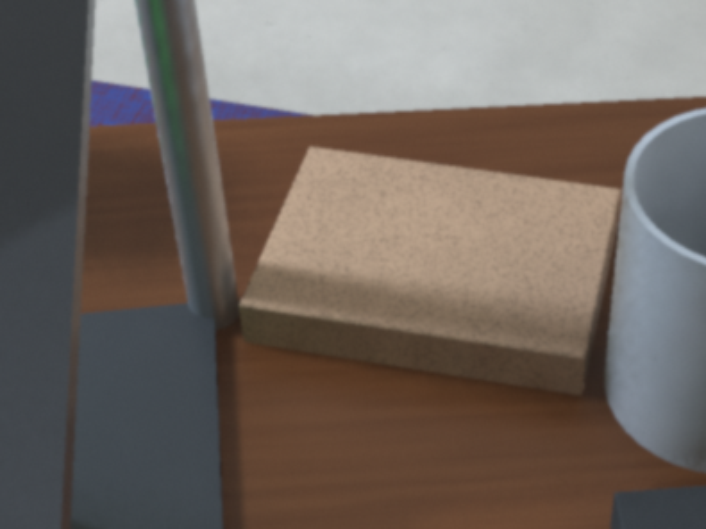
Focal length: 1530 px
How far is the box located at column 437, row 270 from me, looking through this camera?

About 0.607 m

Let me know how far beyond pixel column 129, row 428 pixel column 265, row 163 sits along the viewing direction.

About 0.119 m

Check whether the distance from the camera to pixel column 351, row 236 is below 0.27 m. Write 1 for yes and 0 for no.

0

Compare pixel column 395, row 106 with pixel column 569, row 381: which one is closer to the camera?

Pixel column 569, row 381

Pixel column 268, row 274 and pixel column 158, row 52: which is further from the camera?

Pixel column 268, row 274

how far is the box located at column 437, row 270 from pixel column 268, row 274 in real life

About 0.067 m

